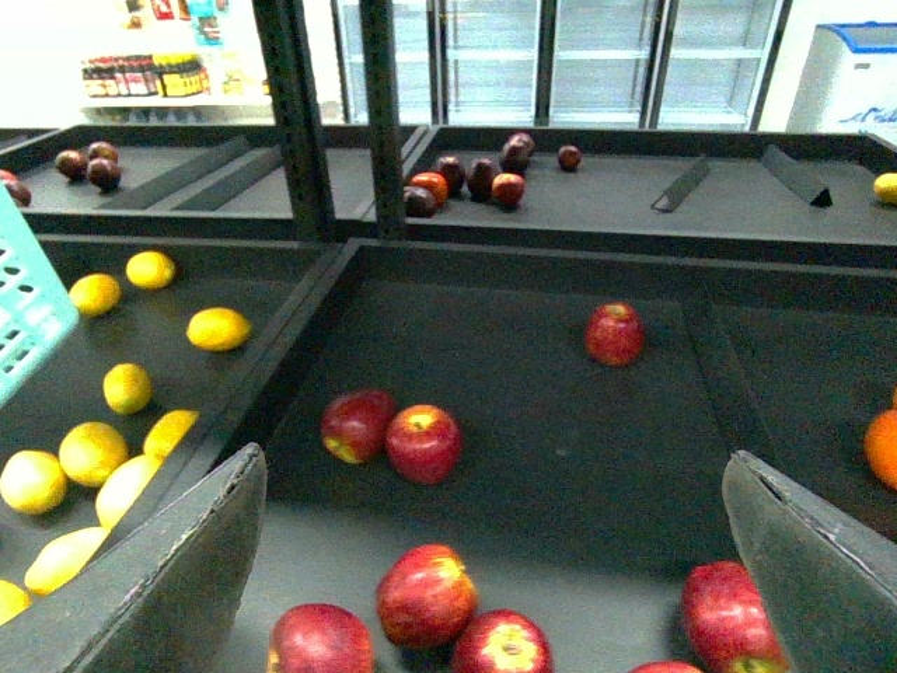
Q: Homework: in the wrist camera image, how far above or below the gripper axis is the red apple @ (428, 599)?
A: down by 0.326 m
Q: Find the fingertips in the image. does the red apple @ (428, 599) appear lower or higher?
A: lower
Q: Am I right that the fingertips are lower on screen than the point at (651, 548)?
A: no
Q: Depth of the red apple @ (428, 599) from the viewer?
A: 0.440 m
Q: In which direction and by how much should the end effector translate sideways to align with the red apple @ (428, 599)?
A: left by 0.025 m
